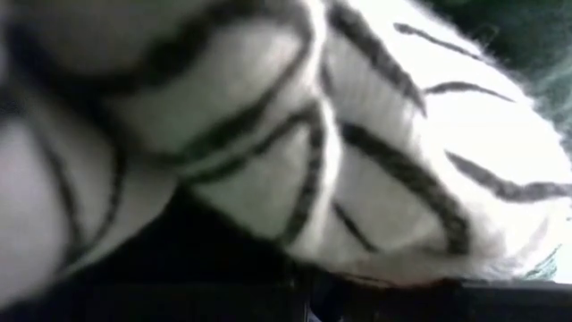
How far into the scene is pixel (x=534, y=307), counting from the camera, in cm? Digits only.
3.5
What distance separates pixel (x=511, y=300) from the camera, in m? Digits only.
0.035
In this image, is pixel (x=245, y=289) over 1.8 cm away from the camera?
Yes
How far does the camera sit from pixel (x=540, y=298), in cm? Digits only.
3.5
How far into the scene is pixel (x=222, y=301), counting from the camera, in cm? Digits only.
3.7
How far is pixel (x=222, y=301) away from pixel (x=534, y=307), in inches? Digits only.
1.5
